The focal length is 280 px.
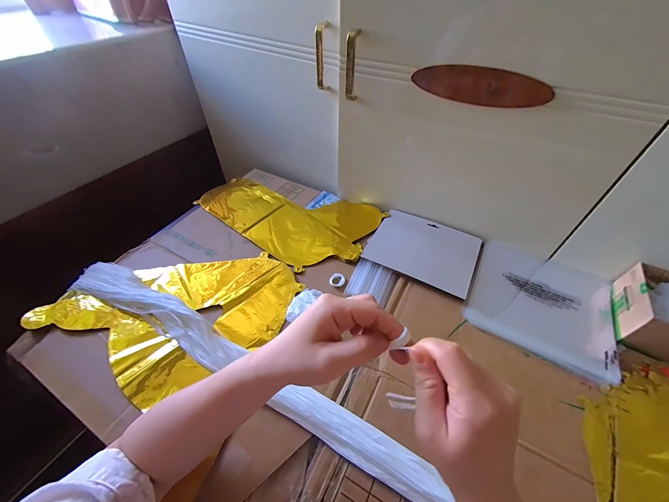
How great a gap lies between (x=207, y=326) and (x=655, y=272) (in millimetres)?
720

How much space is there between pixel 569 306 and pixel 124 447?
646 millimetres

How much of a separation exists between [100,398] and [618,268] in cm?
86.2

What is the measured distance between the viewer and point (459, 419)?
17.1 centimetres

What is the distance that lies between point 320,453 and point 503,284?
1.332 feet

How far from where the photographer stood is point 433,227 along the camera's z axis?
601 millimetres

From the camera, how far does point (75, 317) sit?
458 millimetres

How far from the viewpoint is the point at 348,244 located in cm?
56.5

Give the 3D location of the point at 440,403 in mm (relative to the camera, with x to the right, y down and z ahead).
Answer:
(69, 99, 184)

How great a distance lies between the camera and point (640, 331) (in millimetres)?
414

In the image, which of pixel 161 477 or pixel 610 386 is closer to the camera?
pixel 161 477

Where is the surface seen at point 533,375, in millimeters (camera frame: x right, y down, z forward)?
(286, 178, 406)

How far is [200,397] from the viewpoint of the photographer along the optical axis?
251mm

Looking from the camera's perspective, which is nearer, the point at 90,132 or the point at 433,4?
the point at 433,4

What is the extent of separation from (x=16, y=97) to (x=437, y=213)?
2.974 feet

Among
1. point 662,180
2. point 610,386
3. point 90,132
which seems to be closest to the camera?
point 610,386

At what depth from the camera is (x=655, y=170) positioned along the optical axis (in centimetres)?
47.6

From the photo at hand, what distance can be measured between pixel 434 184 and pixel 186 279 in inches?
21.99

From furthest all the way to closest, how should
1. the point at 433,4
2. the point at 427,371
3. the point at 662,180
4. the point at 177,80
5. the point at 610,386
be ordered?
the point at 177,80, the point at 433,4, the point at 662,180, the point at 610,386, the point at 427,371

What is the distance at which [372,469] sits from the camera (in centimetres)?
32.6

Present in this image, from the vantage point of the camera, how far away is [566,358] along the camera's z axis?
16.72 inches

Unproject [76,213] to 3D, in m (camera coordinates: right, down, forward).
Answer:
(-0.726, -0.106, 0.797)
